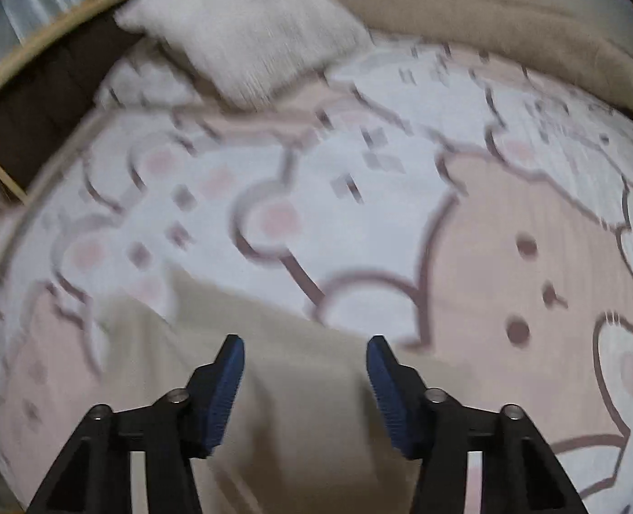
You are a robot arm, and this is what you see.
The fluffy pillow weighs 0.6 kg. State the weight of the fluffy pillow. The fluffy pillow weighs 0.6 kg.
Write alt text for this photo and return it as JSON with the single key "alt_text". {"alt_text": "A black gripper with blue pads above a beige cloth on a bed with cartoon animal bedding and a fluffy white pillow."}
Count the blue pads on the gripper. Two blue pads
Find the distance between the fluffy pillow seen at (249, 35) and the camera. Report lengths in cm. 30.8 centimetres
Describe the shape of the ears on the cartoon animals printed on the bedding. The ears are rounded.
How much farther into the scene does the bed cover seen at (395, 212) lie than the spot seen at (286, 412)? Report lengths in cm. 7.6 centimetres
